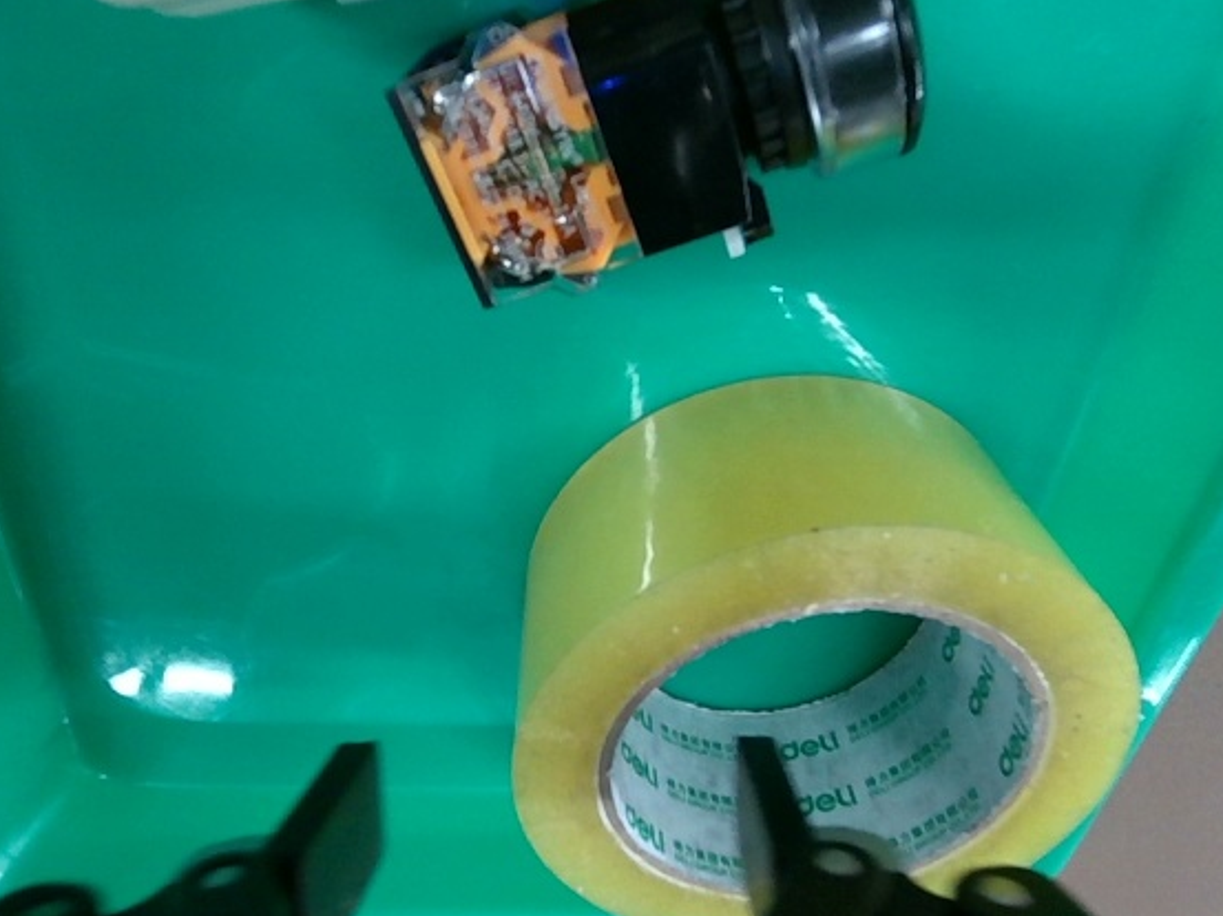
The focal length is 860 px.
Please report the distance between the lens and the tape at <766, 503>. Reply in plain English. 13.5 cm, roughly.
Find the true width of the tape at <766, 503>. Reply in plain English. Approximately 9.3 cm.
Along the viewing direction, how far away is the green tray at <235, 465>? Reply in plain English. Roughly 16.6 cm from the viewpoint.
